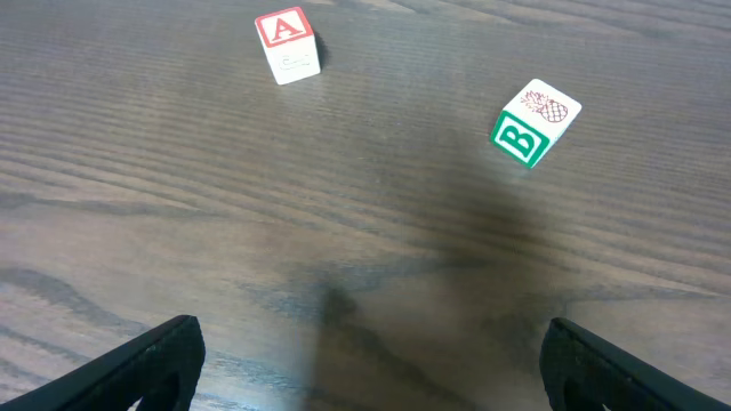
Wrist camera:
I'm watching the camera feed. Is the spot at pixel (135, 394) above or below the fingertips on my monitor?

In the image, the spot at pixel (135, 394) is below the fingertips.

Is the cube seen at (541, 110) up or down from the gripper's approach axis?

Shift up.

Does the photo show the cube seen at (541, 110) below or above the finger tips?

The cube seen at (541, 110) appears above the finger tips in the photo.

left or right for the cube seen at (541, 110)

Right, no doubt.

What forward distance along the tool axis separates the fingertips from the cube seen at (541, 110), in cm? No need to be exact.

Close to 12 centimetres.

